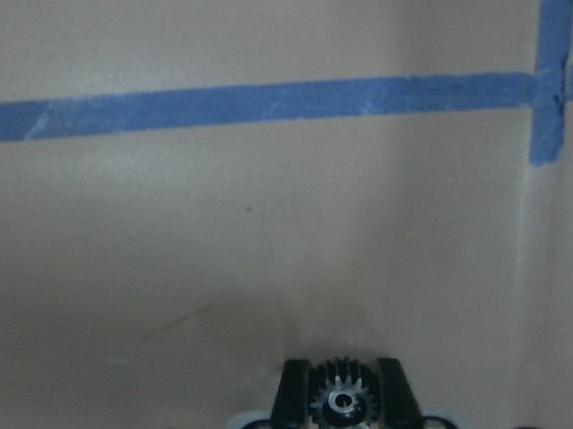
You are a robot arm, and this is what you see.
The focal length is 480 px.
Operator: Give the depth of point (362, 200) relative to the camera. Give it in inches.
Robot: Around 5.5in.
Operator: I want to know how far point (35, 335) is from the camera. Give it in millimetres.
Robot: Approximately 148mm.
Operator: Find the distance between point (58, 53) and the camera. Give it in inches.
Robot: I'd say 5.0in.
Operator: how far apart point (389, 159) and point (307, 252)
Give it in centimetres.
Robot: About 3.6cm, straight-line.
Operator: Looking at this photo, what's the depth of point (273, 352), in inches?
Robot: Close to 6.0in.
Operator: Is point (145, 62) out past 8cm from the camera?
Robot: yes
